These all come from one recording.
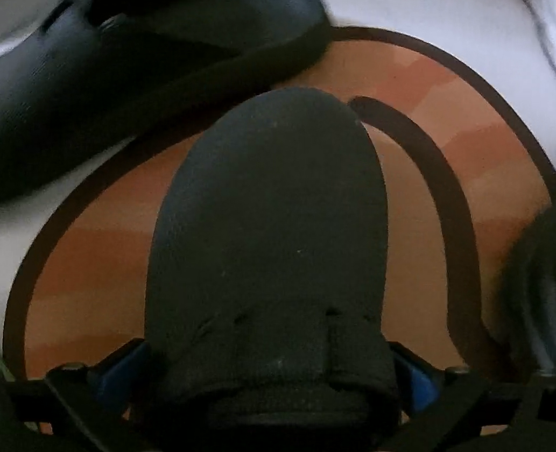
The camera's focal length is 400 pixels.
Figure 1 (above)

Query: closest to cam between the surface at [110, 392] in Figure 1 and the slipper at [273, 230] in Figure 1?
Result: surface at [110, 392] in Figure 1
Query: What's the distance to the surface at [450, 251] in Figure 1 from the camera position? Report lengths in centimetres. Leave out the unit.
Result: 22.6
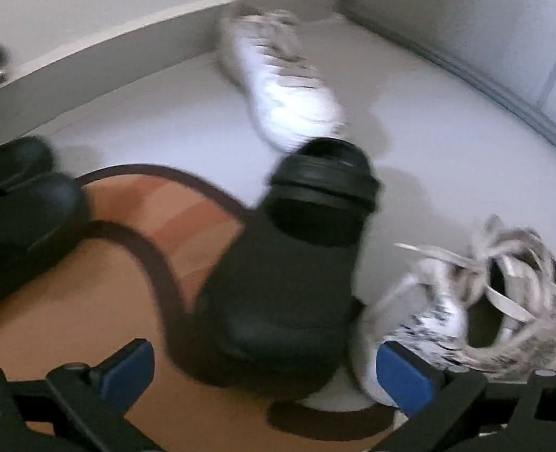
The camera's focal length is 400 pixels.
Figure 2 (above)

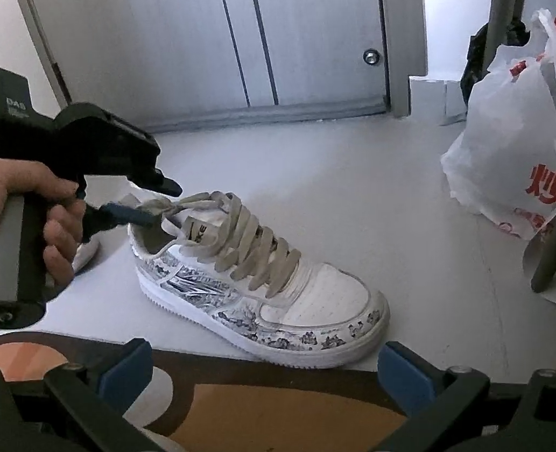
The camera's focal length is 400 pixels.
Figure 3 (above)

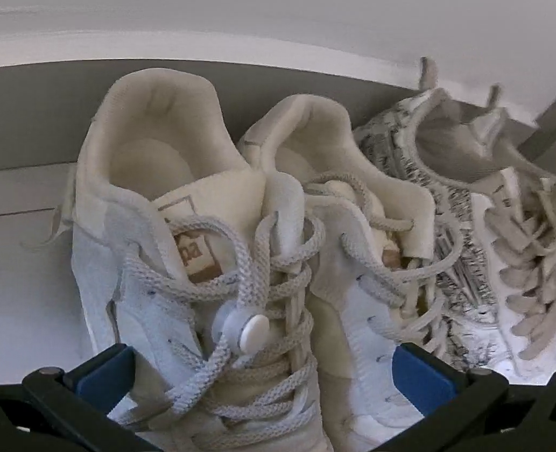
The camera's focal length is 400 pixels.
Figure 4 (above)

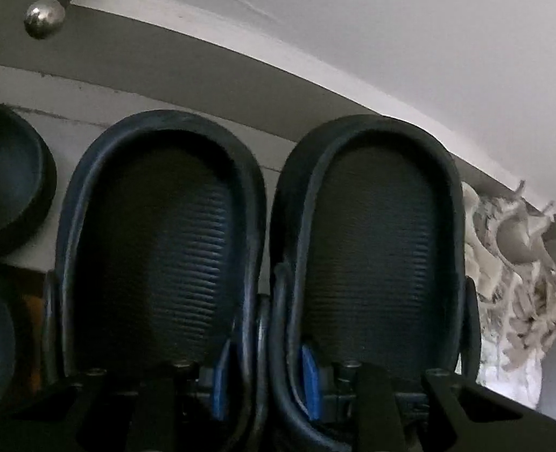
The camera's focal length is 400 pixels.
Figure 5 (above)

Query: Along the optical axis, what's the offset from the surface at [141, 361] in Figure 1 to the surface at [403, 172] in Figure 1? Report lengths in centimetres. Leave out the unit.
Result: 13.2
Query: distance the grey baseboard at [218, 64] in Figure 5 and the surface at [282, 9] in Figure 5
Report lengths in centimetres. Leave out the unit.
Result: 5.9
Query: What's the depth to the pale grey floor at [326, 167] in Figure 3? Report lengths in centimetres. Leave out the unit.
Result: 60.6
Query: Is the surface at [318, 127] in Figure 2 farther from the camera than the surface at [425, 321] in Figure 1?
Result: Yes
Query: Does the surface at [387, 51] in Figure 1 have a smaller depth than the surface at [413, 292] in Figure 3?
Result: Yes
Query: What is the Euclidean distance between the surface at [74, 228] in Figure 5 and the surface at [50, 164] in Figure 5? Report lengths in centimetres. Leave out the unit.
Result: 13.6
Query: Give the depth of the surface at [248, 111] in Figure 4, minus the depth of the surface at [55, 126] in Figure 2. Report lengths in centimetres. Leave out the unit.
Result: -19.5
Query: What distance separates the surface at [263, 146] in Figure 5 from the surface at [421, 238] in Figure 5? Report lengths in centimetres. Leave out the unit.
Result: 19.9
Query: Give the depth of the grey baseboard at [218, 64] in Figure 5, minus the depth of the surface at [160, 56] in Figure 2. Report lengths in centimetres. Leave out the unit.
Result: -28.4
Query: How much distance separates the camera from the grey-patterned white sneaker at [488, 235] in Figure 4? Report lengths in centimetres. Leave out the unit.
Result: 22.5
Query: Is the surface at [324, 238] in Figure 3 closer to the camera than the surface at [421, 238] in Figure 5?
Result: No
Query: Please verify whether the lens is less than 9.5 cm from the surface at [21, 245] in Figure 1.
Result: No
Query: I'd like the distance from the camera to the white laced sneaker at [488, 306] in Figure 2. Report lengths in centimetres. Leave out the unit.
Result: 24.2
